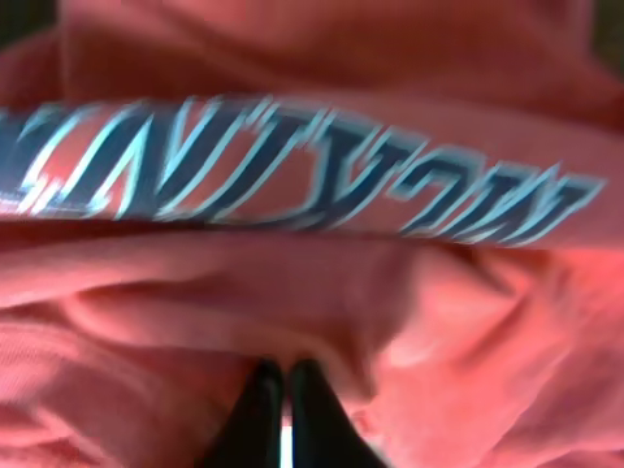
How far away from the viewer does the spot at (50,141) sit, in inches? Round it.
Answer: Close to 3 inches.
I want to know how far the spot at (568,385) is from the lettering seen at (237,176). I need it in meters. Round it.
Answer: It comes to 0.12 meters.
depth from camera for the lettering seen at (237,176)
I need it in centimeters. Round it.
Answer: The lettering seen at (237,176) sits about 10 centimeters away.
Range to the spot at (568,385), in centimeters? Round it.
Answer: The depth is 14 centimeters.
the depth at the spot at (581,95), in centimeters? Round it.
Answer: Roughly 13 centimeters.
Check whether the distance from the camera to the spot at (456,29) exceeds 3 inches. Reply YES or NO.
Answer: YES.
